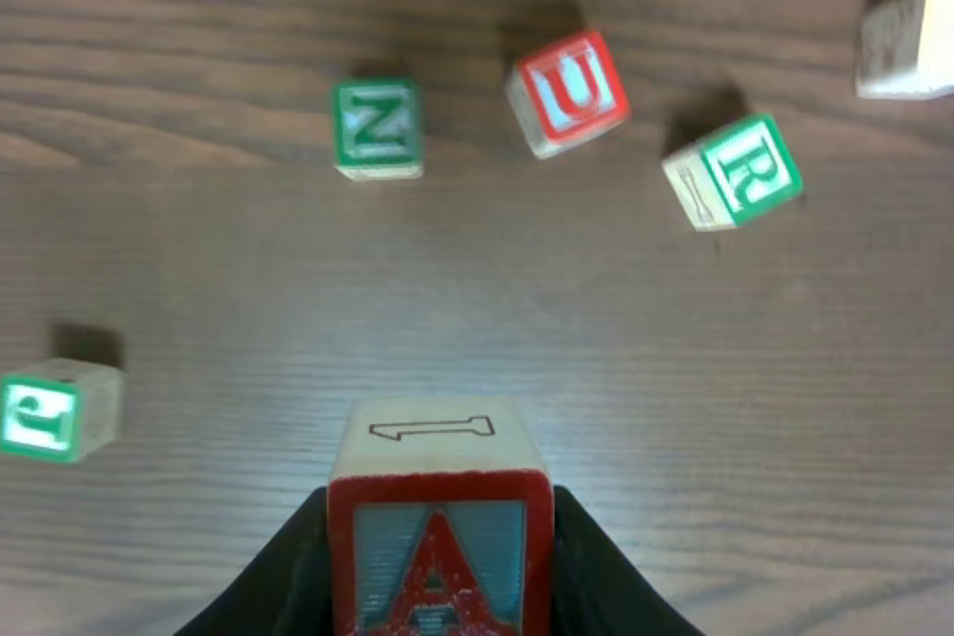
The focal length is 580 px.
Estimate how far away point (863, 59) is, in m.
0.217
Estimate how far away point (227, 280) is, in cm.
23.2
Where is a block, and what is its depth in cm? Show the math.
Position in the image: (439, 488)
Opposite edges: (329, 516), (552, 516)
Size in pixels = 552 - 329 = 223 px
True size ≈ 2.9 cm
Depth = focal length × true size / size in pixels = 580 × 2.9 / 223 = 7.5 cm
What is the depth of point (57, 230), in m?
0.230
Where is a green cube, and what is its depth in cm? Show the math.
Position in the image: (377, 117)
Opposite edges: (335, 131), (419, 127)
Size in pixels = √((419 - 335)² + (131 - 127)²) = 84 px
True size ≈ 2.9 cm
Depth = focal length × true size / size in pixels = 580 × 2.9 / 84 = 20.0 cm
